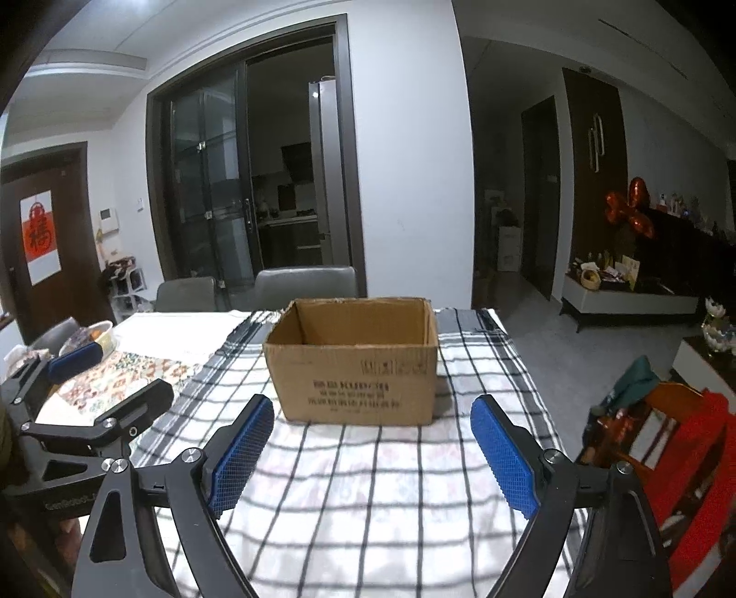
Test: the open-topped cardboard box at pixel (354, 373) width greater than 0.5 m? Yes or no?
no
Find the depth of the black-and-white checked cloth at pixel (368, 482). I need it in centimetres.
32.3 cm
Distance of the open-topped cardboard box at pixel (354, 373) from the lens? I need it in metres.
0.364 m
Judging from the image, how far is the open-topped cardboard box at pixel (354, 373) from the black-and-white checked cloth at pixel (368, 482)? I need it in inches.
5.8 in
